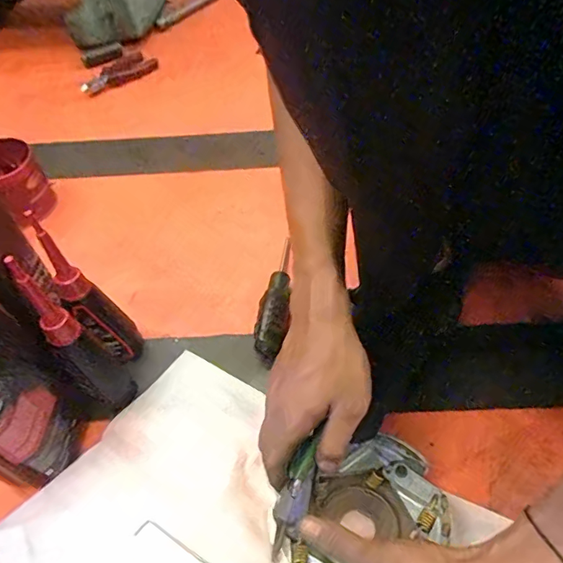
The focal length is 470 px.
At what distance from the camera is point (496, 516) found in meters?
0.38

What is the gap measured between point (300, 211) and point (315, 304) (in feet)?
0.26

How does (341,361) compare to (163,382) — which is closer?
(341,361)

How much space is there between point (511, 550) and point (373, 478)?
0.15 metres

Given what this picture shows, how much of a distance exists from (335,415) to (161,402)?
0.21 m

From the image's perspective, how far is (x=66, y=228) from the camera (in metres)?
0.67

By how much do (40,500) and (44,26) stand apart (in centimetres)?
131.0

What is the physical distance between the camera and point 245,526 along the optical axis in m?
0.38

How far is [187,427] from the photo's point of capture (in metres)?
0.45

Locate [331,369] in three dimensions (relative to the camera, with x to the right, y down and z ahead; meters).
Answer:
(0.035, 0.063, 0.325)

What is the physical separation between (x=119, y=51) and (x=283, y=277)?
726 millimetres

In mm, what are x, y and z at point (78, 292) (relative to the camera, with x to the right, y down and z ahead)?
(-185, 12, 437)

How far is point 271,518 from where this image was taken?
1.146 feet

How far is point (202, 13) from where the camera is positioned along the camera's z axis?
108.5 cm

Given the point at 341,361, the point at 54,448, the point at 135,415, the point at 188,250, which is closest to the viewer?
the point at 341,361

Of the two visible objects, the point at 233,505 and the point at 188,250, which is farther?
the point at 188,250

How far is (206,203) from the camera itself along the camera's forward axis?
68.1 cm

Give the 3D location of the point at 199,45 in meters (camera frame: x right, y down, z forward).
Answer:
(-0.173, -0.496, 1.063)

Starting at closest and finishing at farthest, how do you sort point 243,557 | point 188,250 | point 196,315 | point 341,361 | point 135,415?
point 341,361 < point 243,557 < point 135,415 < point 196,315 < point 188,250

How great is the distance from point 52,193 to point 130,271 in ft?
0.67

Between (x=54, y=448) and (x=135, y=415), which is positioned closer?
(x=54, y=448)

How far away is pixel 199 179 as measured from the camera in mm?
718

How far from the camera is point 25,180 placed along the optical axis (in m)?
0.62
